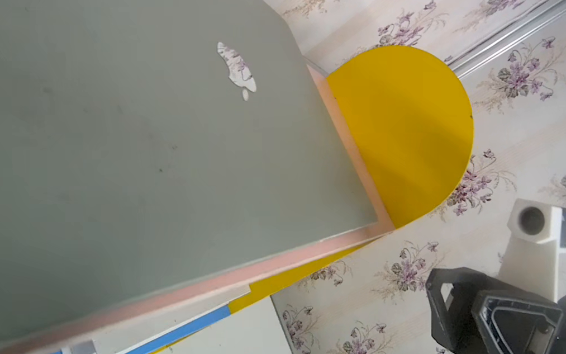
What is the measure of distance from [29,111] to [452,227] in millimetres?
813

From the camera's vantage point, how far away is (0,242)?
0.092m

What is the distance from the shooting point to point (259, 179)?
7.80 inches

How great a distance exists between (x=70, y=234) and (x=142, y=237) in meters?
0.022

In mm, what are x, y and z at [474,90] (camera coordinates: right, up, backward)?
(414, 175, -766)

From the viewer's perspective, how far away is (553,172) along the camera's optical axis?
0.696 meters

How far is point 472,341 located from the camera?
0.277 meters

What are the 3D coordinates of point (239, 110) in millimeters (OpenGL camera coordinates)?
(-23, 35, -215)

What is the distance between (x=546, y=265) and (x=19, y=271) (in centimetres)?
33.2

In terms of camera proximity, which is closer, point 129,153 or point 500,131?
point 129,153

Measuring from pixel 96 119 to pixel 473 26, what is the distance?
712mm

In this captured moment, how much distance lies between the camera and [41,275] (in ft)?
0.317

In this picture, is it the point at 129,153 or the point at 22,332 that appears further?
the point at 129,153

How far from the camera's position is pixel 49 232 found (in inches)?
4.07

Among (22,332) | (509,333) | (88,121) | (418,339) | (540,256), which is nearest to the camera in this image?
(22,332)

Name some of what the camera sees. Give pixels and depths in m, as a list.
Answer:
- laptop lid (76,126): 0.125 m

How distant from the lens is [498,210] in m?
0.742

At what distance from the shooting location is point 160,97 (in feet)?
0.540
